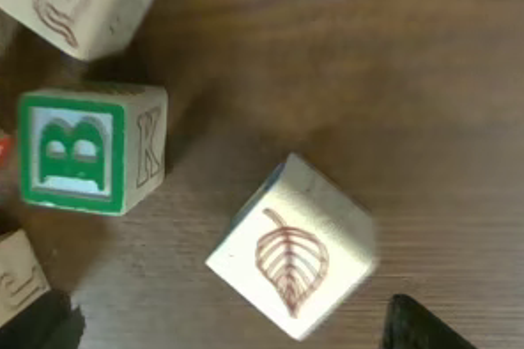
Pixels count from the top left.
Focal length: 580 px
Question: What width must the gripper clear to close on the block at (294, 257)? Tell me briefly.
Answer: 3.2 centimetres

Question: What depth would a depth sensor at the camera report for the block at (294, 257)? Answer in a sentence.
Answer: The camera is 13.7 centimetres from the block at (294, 257).

